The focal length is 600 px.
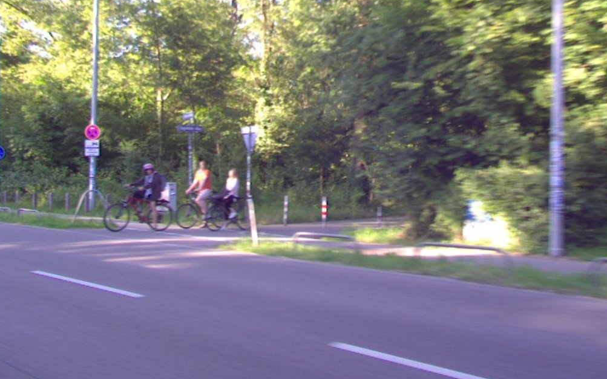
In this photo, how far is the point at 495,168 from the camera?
39.5 feet

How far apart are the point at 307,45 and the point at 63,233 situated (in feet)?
43.0

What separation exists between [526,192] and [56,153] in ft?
91.3

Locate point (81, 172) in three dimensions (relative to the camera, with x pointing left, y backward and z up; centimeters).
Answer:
(1198, -3397, 94)

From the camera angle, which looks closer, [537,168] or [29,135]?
[537,168]

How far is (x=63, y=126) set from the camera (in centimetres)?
3336

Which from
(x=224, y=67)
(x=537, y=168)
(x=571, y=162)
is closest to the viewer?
(x=571, y=162)

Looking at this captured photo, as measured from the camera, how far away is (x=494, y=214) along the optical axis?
1209 centimetres

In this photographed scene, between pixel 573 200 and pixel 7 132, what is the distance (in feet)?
101

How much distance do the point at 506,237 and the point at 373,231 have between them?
5321mm

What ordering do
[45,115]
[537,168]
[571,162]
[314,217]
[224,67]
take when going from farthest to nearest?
[45,115], [224,67], [314,217], [537,168], [571,162]

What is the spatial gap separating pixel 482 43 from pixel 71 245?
9.02 m

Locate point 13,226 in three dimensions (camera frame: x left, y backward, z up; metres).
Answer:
(8.03, -17.68, -0.97)

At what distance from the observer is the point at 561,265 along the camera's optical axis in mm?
9347

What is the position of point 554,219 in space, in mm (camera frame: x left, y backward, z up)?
(-4637, -10818, -543)

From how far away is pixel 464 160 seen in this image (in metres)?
13.2

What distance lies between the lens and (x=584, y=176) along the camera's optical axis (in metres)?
11.4

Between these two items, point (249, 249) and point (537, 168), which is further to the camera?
point (537, 168)

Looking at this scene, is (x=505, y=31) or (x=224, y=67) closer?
(x=505, y=31)

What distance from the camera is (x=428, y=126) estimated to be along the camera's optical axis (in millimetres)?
13377

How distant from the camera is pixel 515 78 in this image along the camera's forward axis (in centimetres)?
1296

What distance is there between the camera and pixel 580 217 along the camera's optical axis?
1116 cm

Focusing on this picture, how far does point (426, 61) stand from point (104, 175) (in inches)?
866
